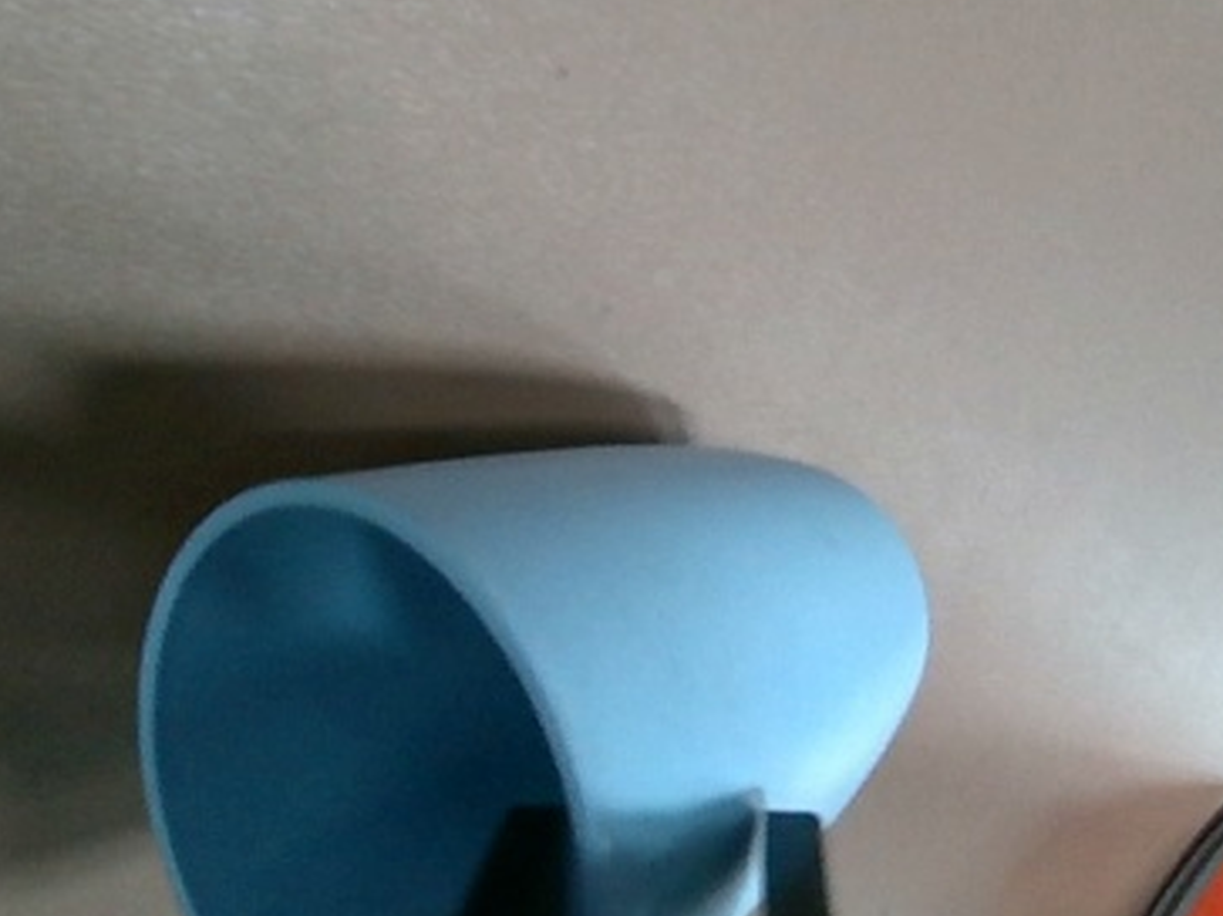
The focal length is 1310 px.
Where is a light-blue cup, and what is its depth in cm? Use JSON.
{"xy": [648, 641], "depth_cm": 14.7}
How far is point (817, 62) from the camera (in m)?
0.21
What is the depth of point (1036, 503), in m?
0.35
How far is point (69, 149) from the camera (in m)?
0.13
